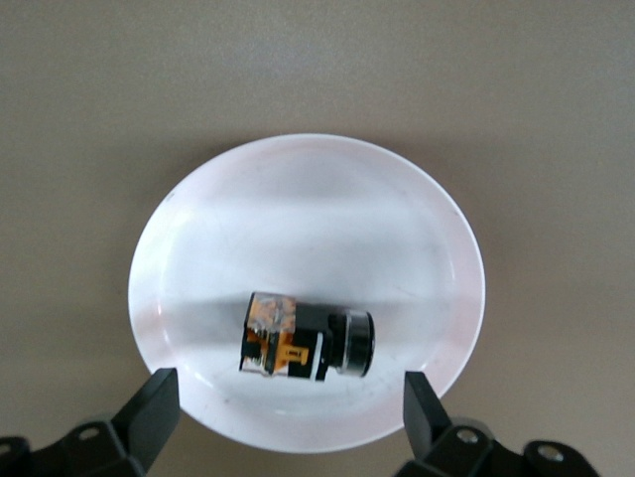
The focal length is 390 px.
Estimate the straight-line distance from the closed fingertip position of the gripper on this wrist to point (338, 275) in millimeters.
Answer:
68

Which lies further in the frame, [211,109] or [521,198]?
[521,198]

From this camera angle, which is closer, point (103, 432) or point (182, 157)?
point (103, 432)

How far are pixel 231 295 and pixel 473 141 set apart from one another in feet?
0.50

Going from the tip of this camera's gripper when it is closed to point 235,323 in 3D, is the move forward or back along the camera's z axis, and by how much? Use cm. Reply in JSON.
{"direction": "forward", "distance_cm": 5.6}

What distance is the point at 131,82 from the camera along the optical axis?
0.584 feet

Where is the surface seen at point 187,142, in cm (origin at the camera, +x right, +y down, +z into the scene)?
(-6.5, -4.8, 18.8)

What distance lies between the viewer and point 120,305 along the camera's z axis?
0.21 m

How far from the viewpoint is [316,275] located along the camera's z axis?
21.3 centimetres

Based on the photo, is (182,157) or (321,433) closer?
(182,157)

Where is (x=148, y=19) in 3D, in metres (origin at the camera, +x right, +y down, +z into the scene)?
(-0.077, -0.098, 0.170)

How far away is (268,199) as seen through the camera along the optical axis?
0.20 metres

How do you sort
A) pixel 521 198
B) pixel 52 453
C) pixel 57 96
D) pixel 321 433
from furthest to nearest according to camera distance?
pixel 321 433, pixel 521 198, pixel 57 96, pixel 52 453

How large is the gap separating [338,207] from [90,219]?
0.421 feet

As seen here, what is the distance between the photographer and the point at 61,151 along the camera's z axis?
186mm

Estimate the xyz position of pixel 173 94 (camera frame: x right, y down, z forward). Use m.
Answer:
(-0.069, -0.069, 0.180)

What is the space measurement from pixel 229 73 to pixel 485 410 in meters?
0.25

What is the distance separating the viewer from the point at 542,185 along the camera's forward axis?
0.20m

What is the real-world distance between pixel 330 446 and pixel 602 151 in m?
0.22

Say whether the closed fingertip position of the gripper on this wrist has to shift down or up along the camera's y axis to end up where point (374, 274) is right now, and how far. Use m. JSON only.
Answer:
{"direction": "up", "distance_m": 0.040}

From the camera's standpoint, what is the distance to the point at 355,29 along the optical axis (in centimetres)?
17.5

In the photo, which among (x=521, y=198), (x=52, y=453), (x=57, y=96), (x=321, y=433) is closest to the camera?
(x=52, y=453)

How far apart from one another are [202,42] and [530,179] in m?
0.18

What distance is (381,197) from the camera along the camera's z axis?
0.20 meters

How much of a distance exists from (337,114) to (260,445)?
193 mm

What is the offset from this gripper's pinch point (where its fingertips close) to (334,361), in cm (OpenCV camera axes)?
(1.9, 0.3, 3.5)

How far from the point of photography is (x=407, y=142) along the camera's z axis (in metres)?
0.19
